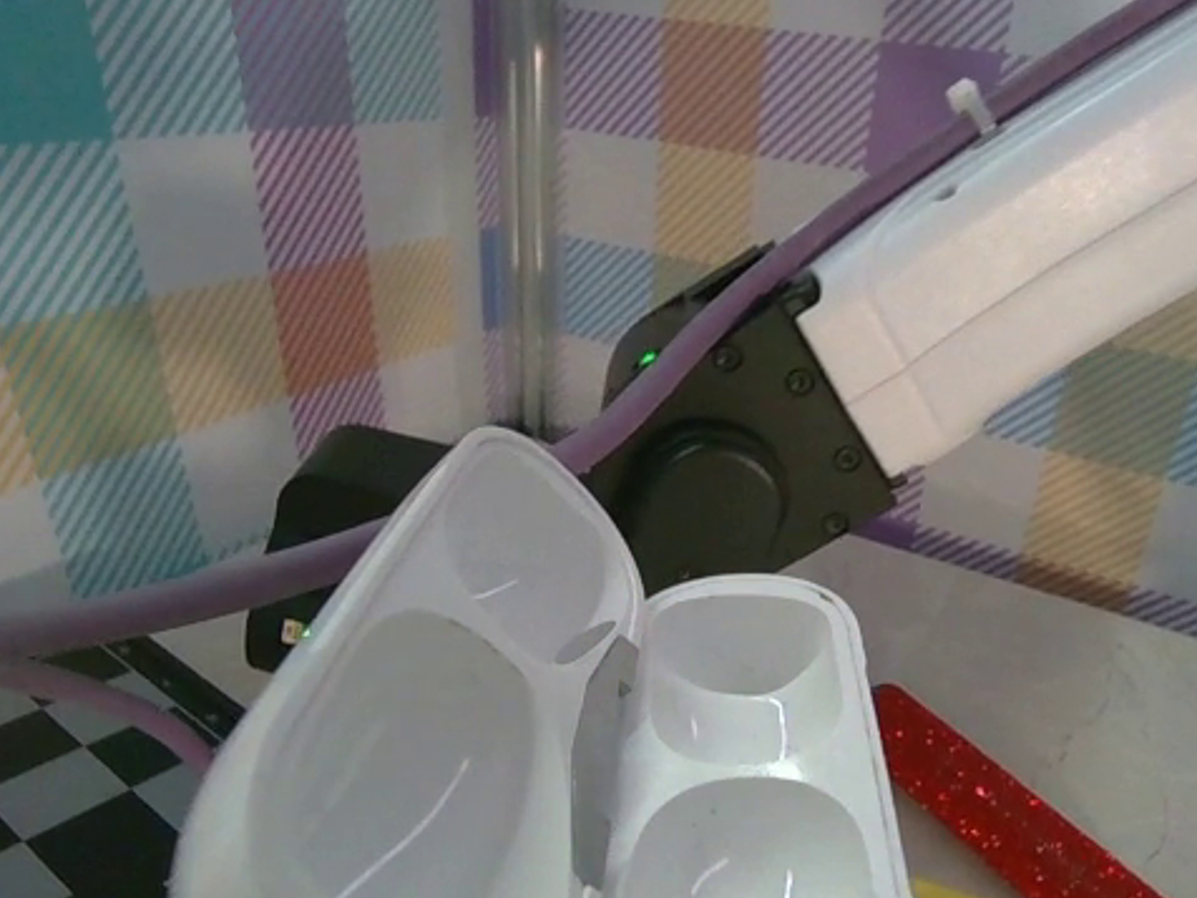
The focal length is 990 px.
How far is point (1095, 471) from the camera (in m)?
0.739
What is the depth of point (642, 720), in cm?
7.9
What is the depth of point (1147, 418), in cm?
70.7
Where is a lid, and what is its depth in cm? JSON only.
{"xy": [398, 816], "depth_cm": 5.5}
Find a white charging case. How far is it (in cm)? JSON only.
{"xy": [534, 816], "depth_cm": 6.4}
